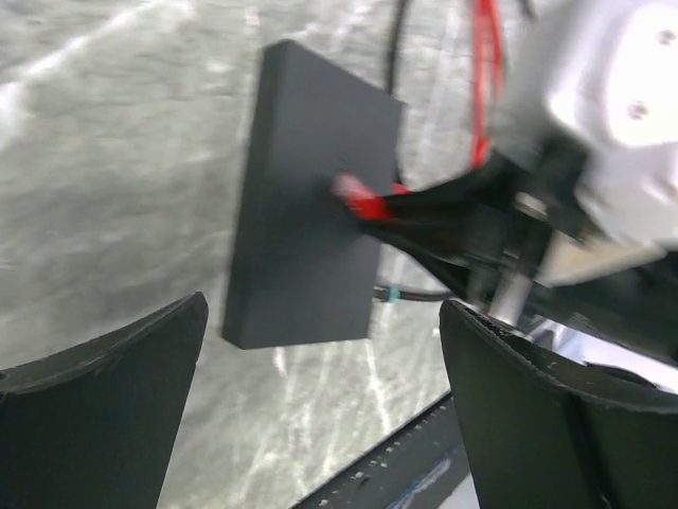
Q1. Depth reading at the spot at (504, 67)? In centimeters, please.
A1. 40.3cm

Q2. What's the distance to the spot at (581, 170) from the camera position? In centimeters, please.
A2. 9.3cm

Q3. Tell me which of the spot at (224, 25) and the spot at (321, 380) is more distant from the lens.
A3. the spot at (321, 380)

